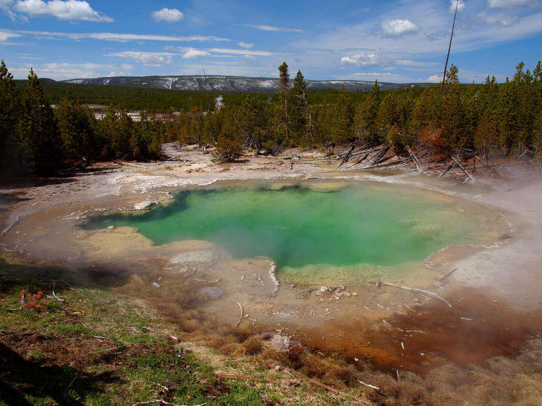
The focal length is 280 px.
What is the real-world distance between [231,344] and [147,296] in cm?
307

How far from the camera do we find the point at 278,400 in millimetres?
4328

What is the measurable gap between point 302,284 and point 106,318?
510 cm

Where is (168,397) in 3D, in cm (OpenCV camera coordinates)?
(-145, 276, 404)

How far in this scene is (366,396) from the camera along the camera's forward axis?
4.68 meters

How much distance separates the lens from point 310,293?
8047 millimetres

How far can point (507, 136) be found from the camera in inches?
710

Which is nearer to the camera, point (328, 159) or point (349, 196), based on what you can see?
point (349, 196)

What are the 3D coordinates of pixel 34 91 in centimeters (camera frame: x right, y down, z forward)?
(-1642, -775, 1972)

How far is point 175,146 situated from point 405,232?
47888 mm

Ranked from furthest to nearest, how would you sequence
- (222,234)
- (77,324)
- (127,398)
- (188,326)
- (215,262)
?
(222,234)
(215,262)
(188,326)
(77,324)
(127,398)

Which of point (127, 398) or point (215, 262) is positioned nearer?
point (127, 398)

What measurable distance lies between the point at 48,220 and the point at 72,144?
14.1 m

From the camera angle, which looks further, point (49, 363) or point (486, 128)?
point (486, 128)

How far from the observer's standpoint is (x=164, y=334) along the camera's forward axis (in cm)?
586

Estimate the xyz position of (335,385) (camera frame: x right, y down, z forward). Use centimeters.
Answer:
(112, 317, 494)

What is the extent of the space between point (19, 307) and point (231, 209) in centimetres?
1079

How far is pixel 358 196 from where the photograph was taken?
17547mm

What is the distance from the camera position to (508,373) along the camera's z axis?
518 cm

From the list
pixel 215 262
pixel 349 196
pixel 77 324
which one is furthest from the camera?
pixel 349 196

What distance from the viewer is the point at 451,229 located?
471 inches

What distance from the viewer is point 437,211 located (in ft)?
46.2

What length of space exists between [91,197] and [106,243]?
7190 millimetres
